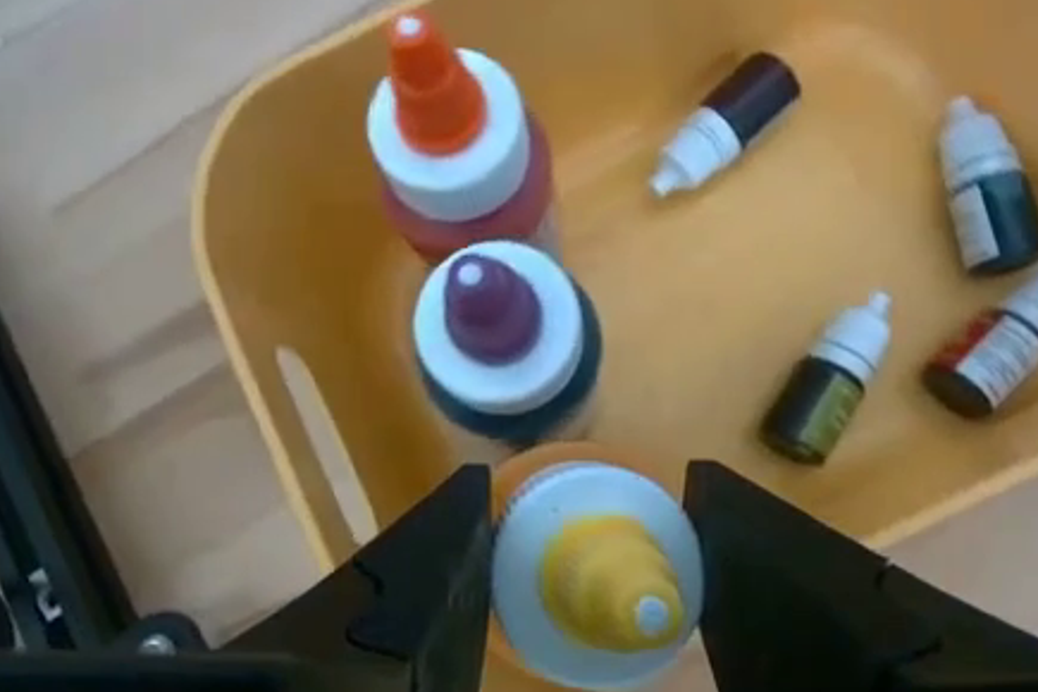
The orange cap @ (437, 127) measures 0.5 inches across.
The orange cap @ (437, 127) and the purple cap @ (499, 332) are 1.4 inches apart.
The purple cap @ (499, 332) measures 0.6 inches across.
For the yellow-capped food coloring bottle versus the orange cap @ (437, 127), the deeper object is the orange cap.
